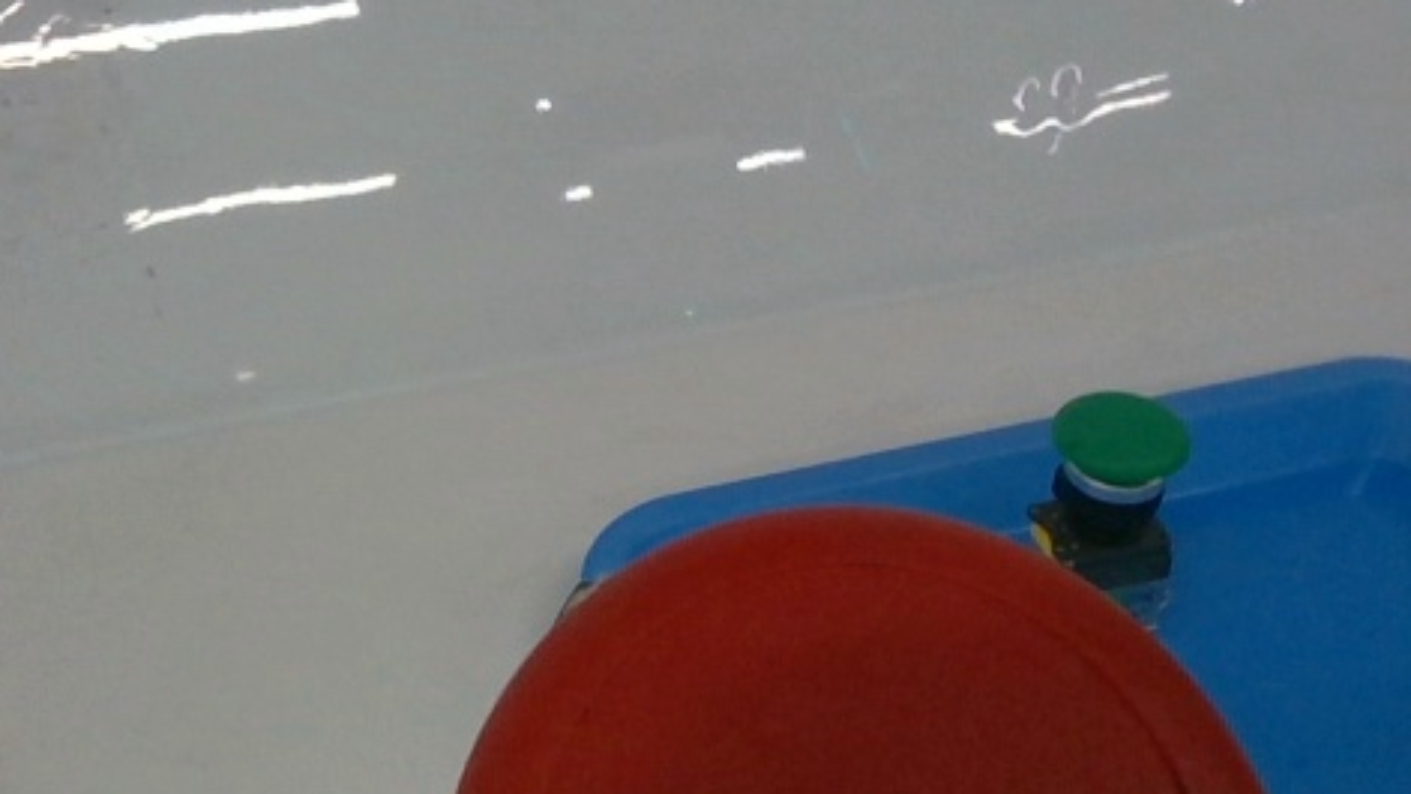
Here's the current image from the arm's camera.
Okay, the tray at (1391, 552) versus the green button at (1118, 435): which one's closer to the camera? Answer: the green button
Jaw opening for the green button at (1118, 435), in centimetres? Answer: 3.8 centimetres
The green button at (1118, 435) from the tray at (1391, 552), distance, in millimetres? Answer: 140 millimetres
